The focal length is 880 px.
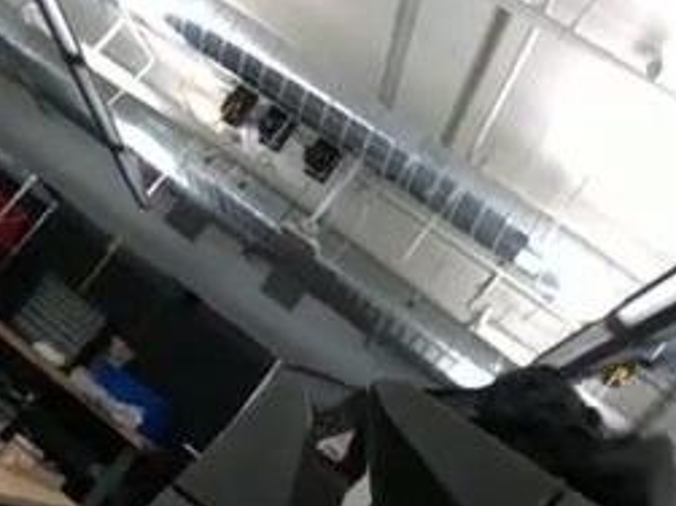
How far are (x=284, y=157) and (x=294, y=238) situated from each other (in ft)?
1.505

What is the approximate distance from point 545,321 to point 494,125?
147.7 cm

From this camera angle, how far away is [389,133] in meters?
4.030

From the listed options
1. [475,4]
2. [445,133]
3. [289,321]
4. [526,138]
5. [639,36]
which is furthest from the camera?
[289,321]

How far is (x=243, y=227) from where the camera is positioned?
199.62 inches

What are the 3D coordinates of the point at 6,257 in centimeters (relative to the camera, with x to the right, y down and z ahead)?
(-186.1, 2.1, 475.3)

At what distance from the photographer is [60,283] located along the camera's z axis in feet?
15.697

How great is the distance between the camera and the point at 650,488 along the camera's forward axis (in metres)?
0.575

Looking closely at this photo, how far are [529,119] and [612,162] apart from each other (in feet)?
1.229

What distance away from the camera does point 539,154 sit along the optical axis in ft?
12.543

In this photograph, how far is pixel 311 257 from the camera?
5.013 metres

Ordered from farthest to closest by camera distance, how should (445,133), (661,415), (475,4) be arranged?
(661,415), (445,133), (475,4)

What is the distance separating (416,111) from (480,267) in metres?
1.171

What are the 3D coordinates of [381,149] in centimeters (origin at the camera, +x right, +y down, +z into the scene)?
(18.8, -47.7, 407.5)

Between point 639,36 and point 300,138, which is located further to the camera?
point 300,138

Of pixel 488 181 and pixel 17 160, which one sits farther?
pixel 17 160

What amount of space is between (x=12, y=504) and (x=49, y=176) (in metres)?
3.186

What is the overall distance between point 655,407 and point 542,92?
6.686 ft

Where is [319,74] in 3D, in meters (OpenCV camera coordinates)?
(-0.098, -0.836, 4.108)

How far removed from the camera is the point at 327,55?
162.31 inches

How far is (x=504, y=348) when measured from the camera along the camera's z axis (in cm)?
497.7

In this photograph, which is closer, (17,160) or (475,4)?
(475,4)

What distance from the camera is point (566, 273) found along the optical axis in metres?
4.064
